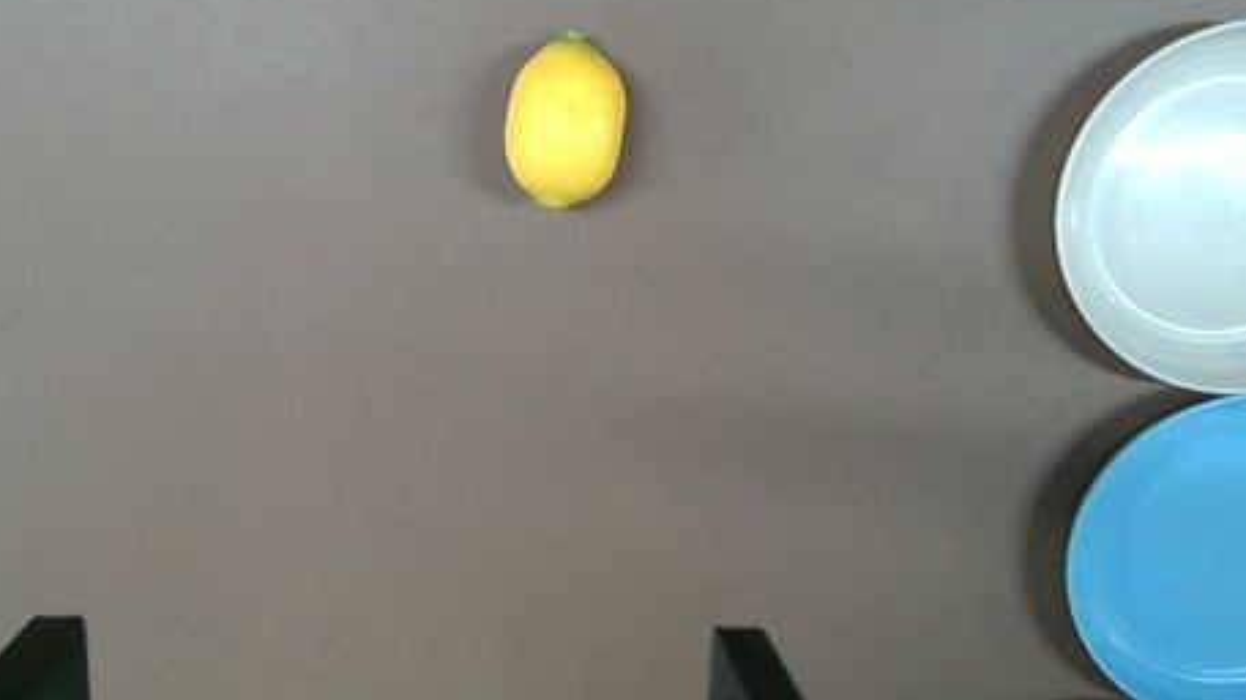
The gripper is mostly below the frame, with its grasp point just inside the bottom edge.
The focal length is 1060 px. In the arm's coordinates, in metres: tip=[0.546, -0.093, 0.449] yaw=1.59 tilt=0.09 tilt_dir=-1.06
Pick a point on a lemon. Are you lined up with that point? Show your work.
Lemon: pixel (572, 102)
Where the gripper would land: (510, 283)
Error right in the picture ~ 0.035 m
Error up in the picture ~ 0.100 m
Picture right, in the arm's axes = (cos(yaw), sin(yaw)) = (cos(1.59), sin(1.59)) = (-0.019, 1.000)
Picture up, in the arm's axes = (-sin(yaw), cos(yaw)) = (-1.000, -0.019)
Move = error right * picture right + error up * picture up = 0.035 * (-0.019, 1.000) + 0.100 * (-1.000, -0.019) = (-0.101, 0.033) m
New position = tip + move = (0.546, -0.093) + (-0.101, 0.033) = (0.445, -0.060) m
Length of the move = sqrt((-0.101)**2 + 0.033**2) = 0.106 m
Lined up (within 0.02 m)? 0.106 >= 0.02, so no
